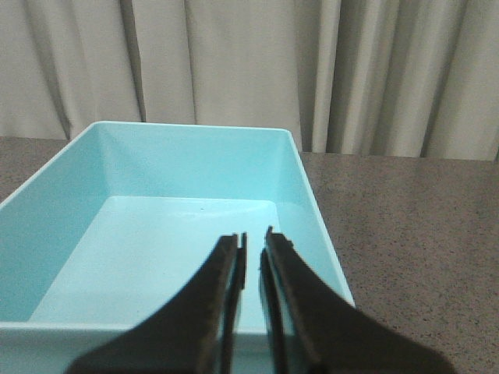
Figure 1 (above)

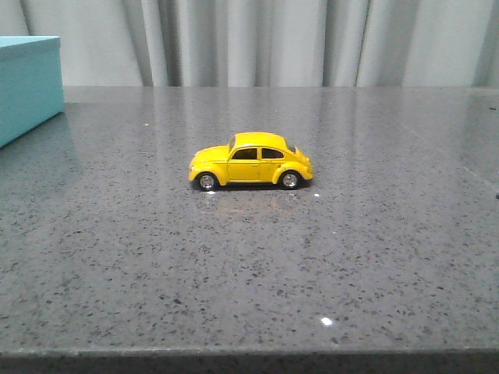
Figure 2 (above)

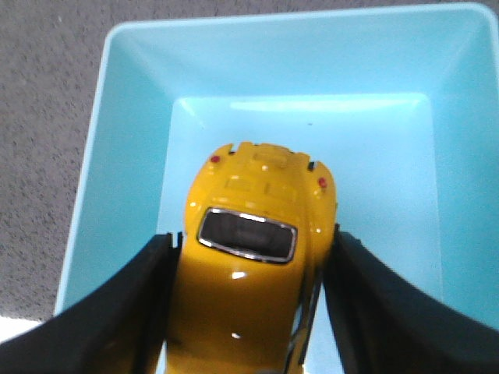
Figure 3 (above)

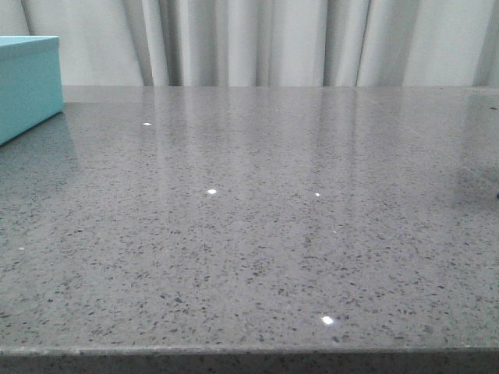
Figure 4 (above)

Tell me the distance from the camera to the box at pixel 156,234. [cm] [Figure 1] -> 43.4 centimeters.
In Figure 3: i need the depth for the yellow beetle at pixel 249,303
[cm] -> 9.7 centimeters.
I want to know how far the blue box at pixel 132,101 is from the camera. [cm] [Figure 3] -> 28.2 centimeters.
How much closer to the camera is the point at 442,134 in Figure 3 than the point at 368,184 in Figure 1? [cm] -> 29.8 centimeters.
